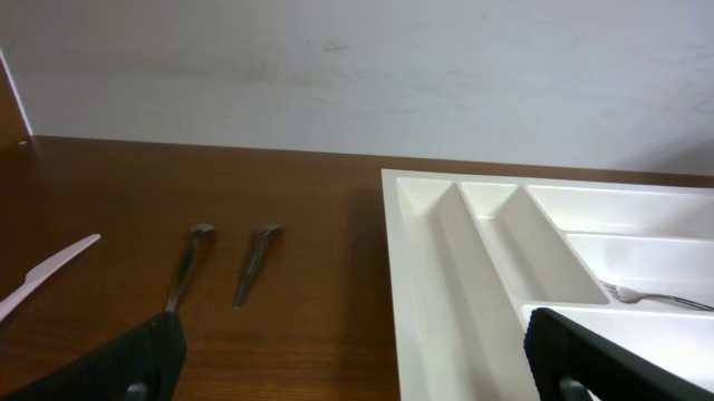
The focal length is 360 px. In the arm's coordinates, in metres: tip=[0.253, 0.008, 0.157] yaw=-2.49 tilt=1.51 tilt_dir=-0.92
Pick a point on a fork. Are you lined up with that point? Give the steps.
Fork: at (626, 294)
Going straight down, the gripper lands: below the picture
Offset right in the picture ≈ 0.279 m
Offset up in the picture ≈ 0.199 m
Picture right, in the arm's axes = (cos(yaw), sin(yaw)) = (cos(-2.49), sin(-2.49)) = (-0.795, -0.606)
Picture up, in the arm's axes = (-sin(yaw), cos(yaw)) = (0.606, -0.795)
Move = offset right × picture right + offset up × picture up = 0.279 × (-0.795, -0.606) + 0.199 × (0.606, -0.795) = (-0.101, -0.327) m
New position = tip + move = (0.253, 0.008) + (-0.101, -0.327) = (0.152, -0.319) m
Distance to move = √((-0.101)² + (-0.327)²) = 0.342 m
Lined up (within 0.02 m)? 0.342 ≥ 0.02, so no
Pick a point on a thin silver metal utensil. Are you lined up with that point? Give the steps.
Thin silver metal utensil: at (269, 228)
Going straight down, the gripper lands: below the picture
Offset right in the picture ≈ -0.092 m
Offset up in the picture ≈ 0.282 m
Picture right, in the arm's axes = (cos(yaw), sin(yaw)) = (cos(-2.49), sin(-2.49)) = (-0.795, -0.606)
Picture up, in the arm's axes = (-sin(yaw), cos(yaw)) = (0.606, -0.795)
Move = offset right × picture right + offset up × picture up = -0.092 × (-0.795, -0.606) + 0.282 × (0.606, -0.795) = (0.244, -0.168) m
New position = tip + move = (0.253, 0.008) + (0.244, -0.168) = (0.497, -0.160) m
Distance to move = √(0.244² + (-0.168)²) = 0.296 m
Lined up (within 0.02 m)? 0.296 ≥ 0.02, so no
